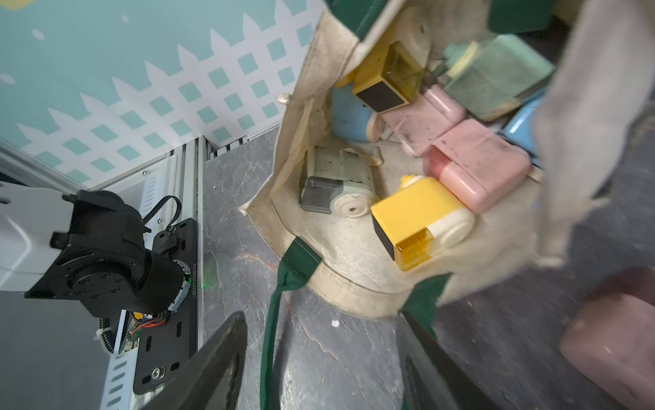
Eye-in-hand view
Q: Lateral shift needed to align the end effector with the yellow sharpener at column 424, row 221 in m? Reply in plain English.
A: The lateral shift required before the jaws line up with the yellow sharpener at column 424, row 221 is 0.093 metres right.
Q: Find the distance between the yellow sharpener at column 424, row 221 and the camera. (in m) Reply in plain English.
A: The yellow sharpener at column 424, row 221 sits 0.213 metres from the camera.
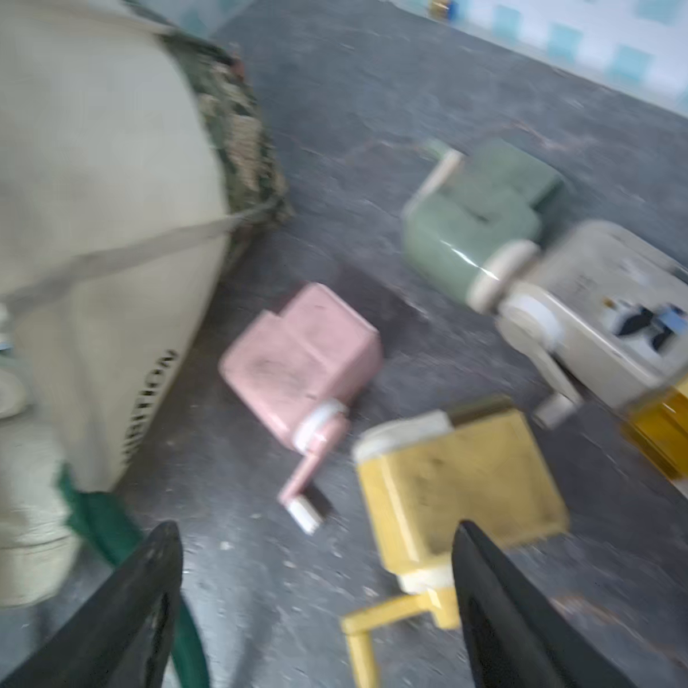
Q: Lateral shift needed to align the end effector with the yellow sharpener at column 450, row 466 in m? Reply in plain English.
A: The lateral shift required before the jaws line up with the yellow sharpener at column 450, row 466 is 0.063 metres right.
Q: Find the distance between the pink sharpener at column 305, row 356 and the camera. (in m) Reply in plain English.
A: The pink sharpener at column 305, row 356 sits 0.213 metres from the camera.
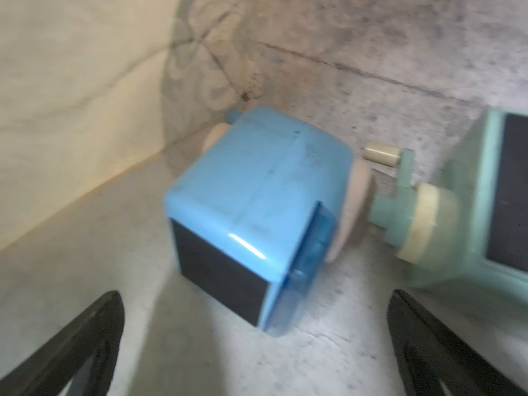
Q: Find the distance between the bright blue sharpener and the camera. (in m) Reply in plain English.
A: The bright blue sharpener sits 0.101 metres from the camera.
